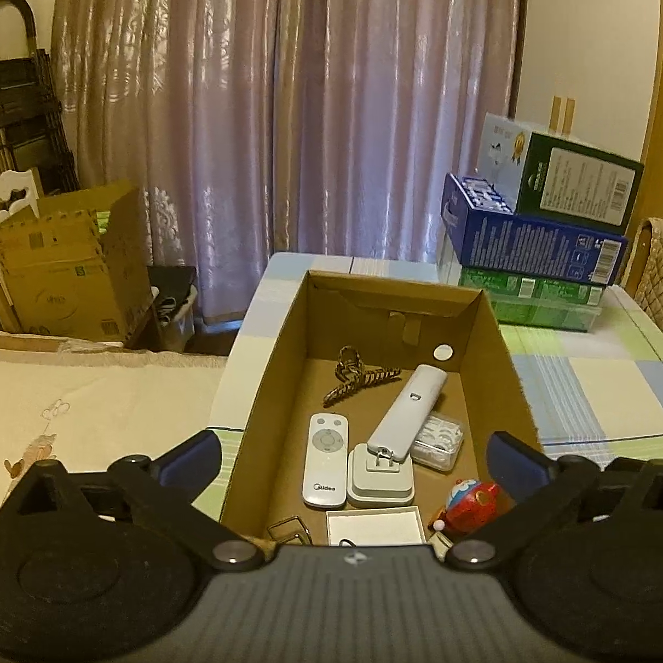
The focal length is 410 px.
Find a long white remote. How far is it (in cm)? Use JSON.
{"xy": [323, 490], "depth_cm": 36.3}
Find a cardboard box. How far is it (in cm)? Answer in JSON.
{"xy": [396, 322], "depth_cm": 49.9}
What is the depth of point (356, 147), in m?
1.46
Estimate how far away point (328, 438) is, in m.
0.41
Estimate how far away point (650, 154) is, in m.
0.65
